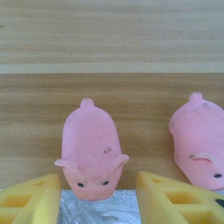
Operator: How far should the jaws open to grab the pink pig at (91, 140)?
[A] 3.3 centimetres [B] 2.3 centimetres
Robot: [A] 3.3 centimetres
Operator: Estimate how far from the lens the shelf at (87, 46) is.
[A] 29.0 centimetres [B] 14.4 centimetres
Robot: [B] 14.4 centimetres
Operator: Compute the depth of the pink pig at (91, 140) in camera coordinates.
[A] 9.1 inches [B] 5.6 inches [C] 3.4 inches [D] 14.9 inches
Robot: [C] 3.4 inches
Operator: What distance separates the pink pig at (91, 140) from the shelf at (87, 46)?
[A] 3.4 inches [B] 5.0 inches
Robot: [A] 3.4 inches
